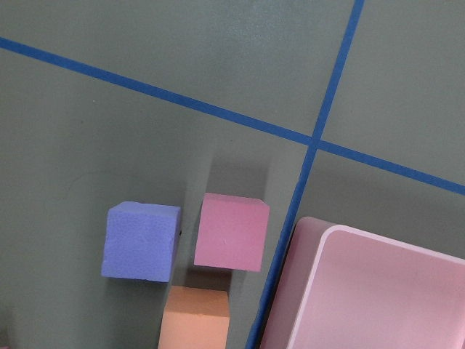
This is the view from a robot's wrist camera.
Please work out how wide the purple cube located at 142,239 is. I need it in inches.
2.3 in.
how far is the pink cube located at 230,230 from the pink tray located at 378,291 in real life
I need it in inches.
7.5 in.
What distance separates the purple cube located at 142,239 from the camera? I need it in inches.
11.4 in.
